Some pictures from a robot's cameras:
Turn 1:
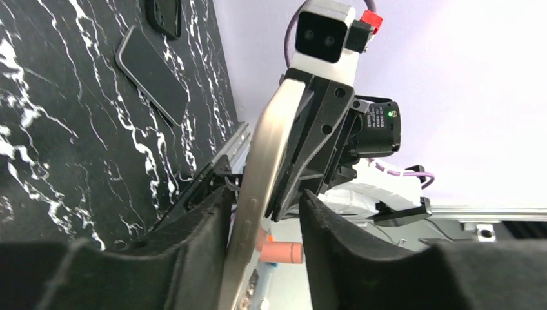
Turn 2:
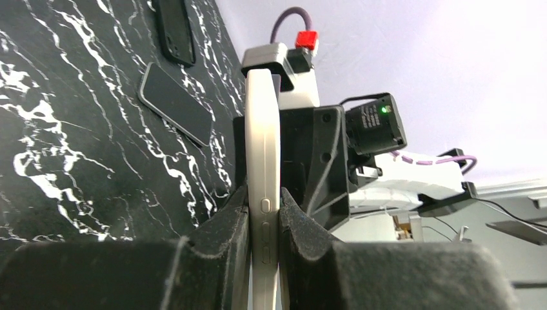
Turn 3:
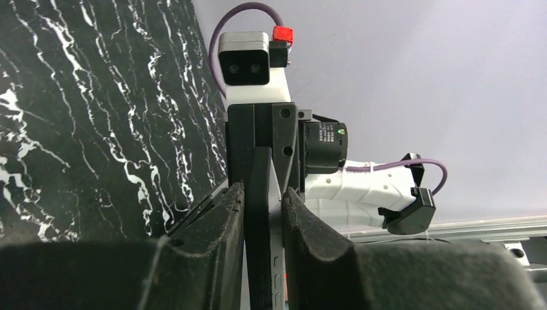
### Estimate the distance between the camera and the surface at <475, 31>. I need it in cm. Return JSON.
{"estimate_cm": 58.6}

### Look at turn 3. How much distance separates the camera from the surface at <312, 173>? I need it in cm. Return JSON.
{"estimate_cm": 36.2}

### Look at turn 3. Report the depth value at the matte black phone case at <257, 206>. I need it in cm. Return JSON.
{"estimate_cm": 13.1}

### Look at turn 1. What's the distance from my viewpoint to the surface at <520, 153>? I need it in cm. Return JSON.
{"estimate_cm": 68.5}

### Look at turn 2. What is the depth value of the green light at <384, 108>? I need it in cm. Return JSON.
{"estimate_cm": 29.4}

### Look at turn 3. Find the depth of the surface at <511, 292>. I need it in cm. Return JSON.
{"estimate_cm": 3.0}

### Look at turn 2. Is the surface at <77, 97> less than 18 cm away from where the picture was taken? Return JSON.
{"estimate": false}

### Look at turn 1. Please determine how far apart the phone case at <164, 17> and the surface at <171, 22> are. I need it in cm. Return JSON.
{"estimate_cm": 2.1}

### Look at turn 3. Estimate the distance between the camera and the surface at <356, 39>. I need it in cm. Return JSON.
{"estimate_cm": 64.6}

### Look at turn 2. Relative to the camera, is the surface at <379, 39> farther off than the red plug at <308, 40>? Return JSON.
{"estimate": true}

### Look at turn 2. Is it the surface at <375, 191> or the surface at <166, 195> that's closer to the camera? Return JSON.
{"estimate": "surface at <166, 195>"}

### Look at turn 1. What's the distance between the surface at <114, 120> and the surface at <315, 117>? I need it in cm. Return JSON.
{"estimate_cm": 25.1}

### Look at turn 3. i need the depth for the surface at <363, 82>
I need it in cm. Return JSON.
{"estimate_cm": 67.5}

